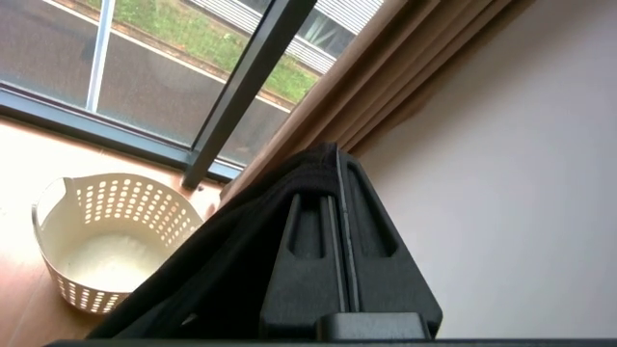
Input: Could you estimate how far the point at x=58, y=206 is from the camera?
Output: 82.4 centimeters
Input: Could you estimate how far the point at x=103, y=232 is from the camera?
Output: 108.7 centimeters
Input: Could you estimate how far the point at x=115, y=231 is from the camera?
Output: 109.1 centimeters
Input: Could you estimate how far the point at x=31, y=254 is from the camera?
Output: 100.3 centimeters
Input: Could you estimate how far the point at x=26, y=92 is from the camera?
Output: 116.3 centimeters
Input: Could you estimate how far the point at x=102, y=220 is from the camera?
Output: 102.9 centimeters
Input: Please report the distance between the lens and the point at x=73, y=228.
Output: 95.0 centimeters
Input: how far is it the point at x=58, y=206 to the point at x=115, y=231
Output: 29.1 centimeters
